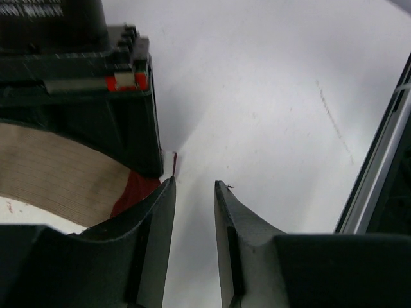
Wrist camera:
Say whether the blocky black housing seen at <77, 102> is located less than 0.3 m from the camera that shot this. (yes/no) Yes.
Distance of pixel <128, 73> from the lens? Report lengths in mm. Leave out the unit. 119
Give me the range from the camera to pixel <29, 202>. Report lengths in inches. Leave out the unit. 7.3
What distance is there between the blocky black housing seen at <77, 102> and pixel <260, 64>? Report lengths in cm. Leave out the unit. 20.6
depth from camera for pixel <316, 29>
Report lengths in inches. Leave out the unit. 12.2
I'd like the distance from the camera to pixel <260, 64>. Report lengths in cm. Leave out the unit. 27.4
